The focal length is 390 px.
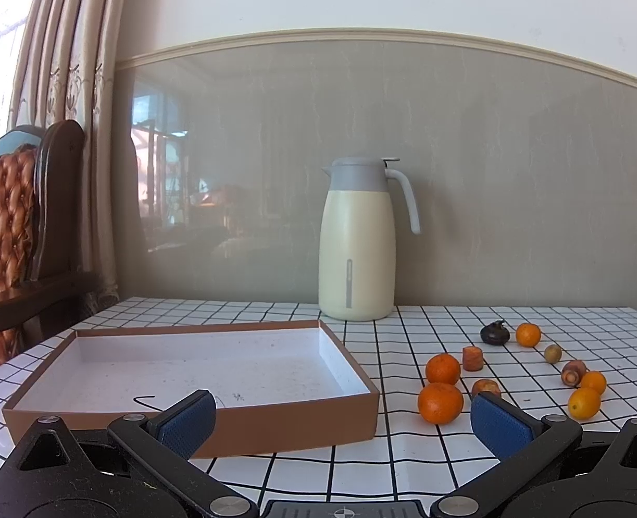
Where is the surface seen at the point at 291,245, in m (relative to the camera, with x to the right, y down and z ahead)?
(-0.055, -0.028, 0.794)

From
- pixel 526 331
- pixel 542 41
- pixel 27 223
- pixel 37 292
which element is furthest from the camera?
pixel 542 41

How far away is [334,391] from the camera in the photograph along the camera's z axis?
0.399 m

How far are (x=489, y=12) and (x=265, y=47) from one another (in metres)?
0.507

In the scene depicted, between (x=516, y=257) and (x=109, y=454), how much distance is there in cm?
81.5

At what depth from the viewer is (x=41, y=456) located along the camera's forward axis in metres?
0.068

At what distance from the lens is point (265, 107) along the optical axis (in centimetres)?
76.6

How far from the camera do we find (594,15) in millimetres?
654

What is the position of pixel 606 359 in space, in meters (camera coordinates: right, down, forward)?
(0.418, 0.136, 0.439)

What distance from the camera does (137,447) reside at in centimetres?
7.5

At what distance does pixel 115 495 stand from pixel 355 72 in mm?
811

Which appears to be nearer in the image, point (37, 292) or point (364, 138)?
point (37, 292)

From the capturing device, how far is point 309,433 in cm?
29.4

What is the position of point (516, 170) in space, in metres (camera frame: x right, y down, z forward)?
(0.407, -0.193, 0.724)

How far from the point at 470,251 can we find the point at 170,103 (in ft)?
2.380

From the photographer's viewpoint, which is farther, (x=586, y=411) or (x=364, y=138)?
(x=364, y=138)

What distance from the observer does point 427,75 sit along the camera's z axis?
28.34 inches

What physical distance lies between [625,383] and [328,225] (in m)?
0.518

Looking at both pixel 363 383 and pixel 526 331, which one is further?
pixel 526 331

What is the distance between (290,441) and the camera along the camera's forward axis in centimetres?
29.2

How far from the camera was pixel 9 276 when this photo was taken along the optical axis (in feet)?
2.007

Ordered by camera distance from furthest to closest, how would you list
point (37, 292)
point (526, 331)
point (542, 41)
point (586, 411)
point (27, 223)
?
1. point (542, 41)
2. point (27, 223)
3. point (37, 292)
4. point (526, 331)
5. point (586, 411)

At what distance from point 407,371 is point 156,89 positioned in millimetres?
791
